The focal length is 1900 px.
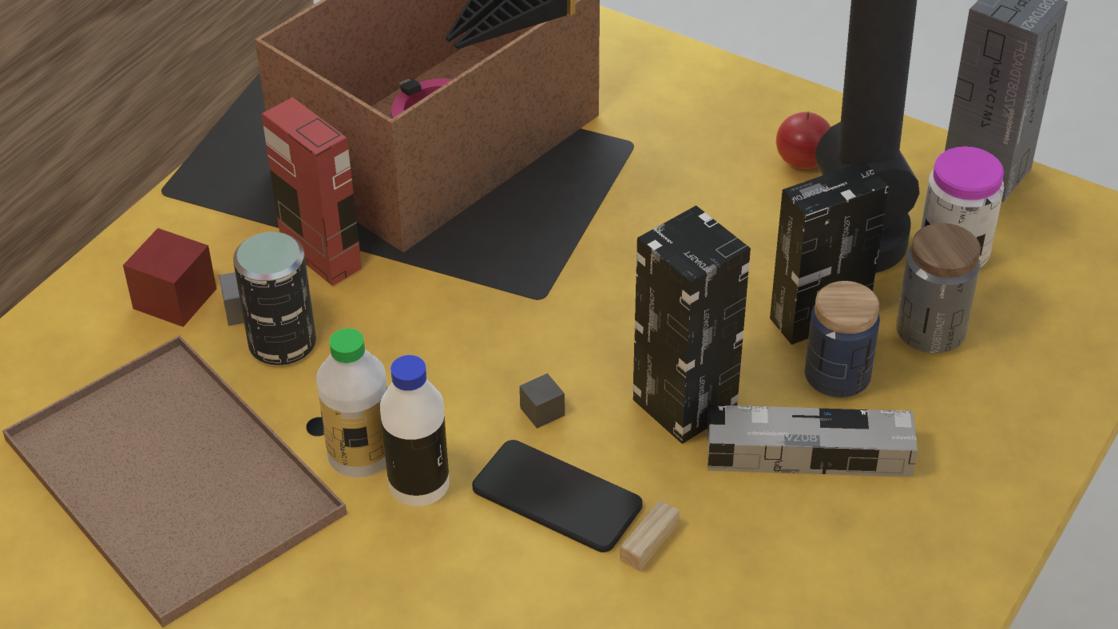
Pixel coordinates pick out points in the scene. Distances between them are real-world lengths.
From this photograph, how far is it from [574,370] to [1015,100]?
52.3 centimetres

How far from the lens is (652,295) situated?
1676 millimetres

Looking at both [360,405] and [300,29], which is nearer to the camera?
[360,405]

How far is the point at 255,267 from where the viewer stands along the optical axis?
175.5cm

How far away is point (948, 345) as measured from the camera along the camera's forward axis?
1.825 metres

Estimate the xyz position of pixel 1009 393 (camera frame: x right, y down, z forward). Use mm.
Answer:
(427, 75, 1800)

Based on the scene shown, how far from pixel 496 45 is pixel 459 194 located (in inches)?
10.30

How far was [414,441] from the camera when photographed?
5.403 ft

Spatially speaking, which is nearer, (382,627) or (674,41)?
(382,627)

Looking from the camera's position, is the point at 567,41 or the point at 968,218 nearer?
the point at 968,218

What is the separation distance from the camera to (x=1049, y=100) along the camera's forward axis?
3157 millimetres

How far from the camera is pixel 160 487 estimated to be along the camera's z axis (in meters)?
1.723

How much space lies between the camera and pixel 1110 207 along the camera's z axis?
198.6 cm

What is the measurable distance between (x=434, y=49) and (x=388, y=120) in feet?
1.110

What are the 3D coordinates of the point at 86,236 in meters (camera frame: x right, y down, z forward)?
(-0.576, -0.095, 2.317)

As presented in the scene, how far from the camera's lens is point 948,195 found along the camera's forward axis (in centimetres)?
185.4

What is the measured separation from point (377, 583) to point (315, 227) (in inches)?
15.61

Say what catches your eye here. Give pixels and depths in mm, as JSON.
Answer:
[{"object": "jar", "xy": [966, 194], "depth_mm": 1841}]
